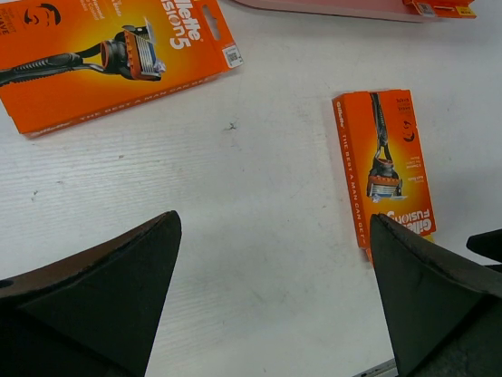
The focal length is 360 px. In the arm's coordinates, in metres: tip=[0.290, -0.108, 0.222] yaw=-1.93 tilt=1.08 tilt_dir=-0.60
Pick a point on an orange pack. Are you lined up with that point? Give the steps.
Orange pack: at (89, 53)
Where the gripper would land if lowered straight down: (194, 223)
Offset right in the image ≈ -0.098 m
Offset up in the image ≈ 0.139 m
Image right, in the arm's axes = (cos(yaw), sin(yaw)) = (cos(-1.93), sin(-1.93)) = (-0.352, -0.936)
Image up, in the arm's axes = (-sin(yaw), cos(yaw)) = (0.936, -0.352)
Move = offset right * image right + offset up * image up = -0.098 * (-0.352, -0.936) + 0.139 * (0.936, -0.352) = (0.165, 0.043) m
Goal = tip + move = (0.290, -0.108) + (0.165, 0.043) = (0.455, -0.065) m
Length of the move = sqrt(0.165^2 + 0.043^2) = 0.171 m
Lined up (within 0.02 m)? 0.171 >= 0.02, so no
